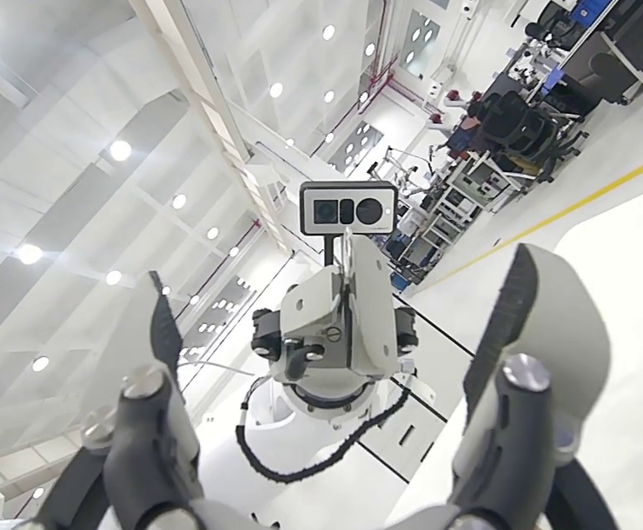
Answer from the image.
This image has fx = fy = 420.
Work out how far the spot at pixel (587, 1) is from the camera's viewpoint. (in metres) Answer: Around 2.539 m.
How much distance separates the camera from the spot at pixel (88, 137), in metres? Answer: Approximately 3.362 m.
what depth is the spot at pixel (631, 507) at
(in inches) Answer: Estimated at 10.0 in.
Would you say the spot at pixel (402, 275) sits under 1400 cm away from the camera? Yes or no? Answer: yes
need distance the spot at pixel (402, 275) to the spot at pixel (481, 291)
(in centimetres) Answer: About 246.5 cm apart.
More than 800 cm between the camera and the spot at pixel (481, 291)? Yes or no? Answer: no
